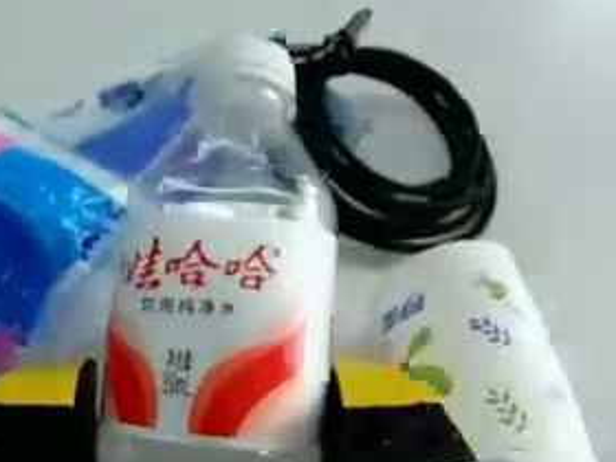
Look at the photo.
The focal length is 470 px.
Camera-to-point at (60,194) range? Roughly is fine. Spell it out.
Fifteen centimetres
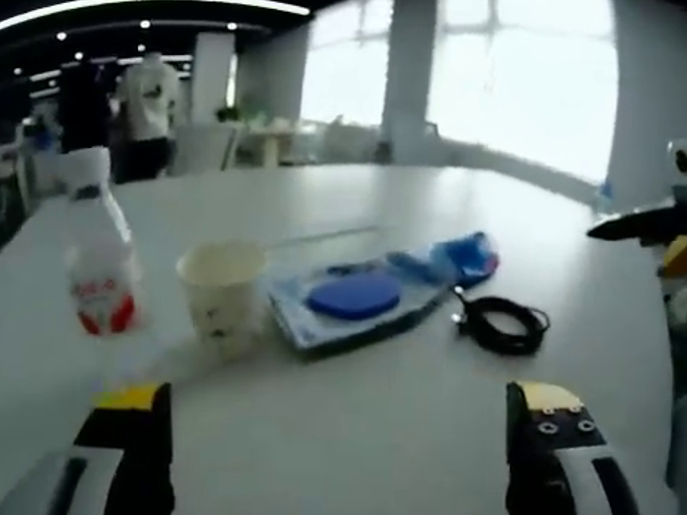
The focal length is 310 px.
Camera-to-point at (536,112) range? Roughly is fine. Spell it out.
One hundred eighty-six centimetres
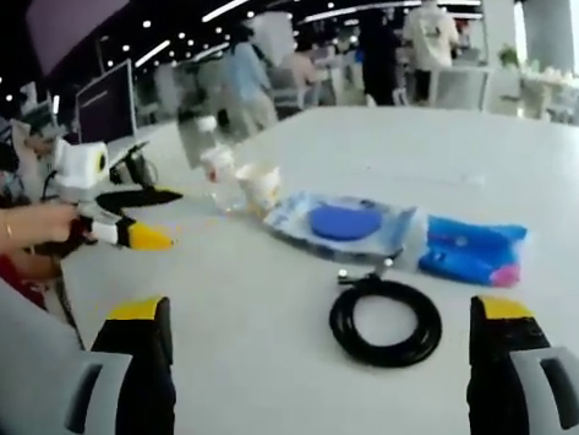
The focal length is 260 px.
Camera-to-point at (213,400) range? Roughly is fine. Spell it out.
Nineteen centimetres
